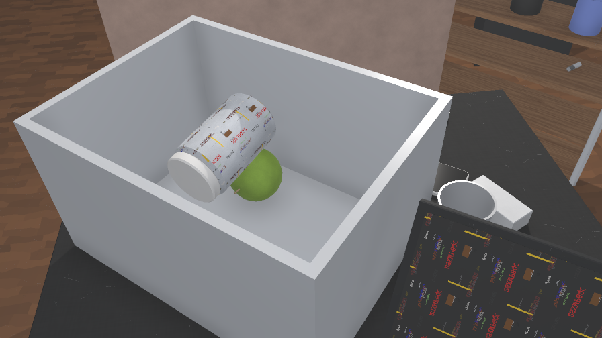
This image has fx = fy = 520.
At what distance from the camera does the jar near (x=222, y=147) appear? -> About 0.652 m.
Quick one: depth of the spot at pixel (x=134, y=64)? -> About 0.691 m.
whether the spot at pixel (x=260, y=192) is farther from the viewer than the spot at pixel (x=473, y=318)
(Y/N) -> Y.
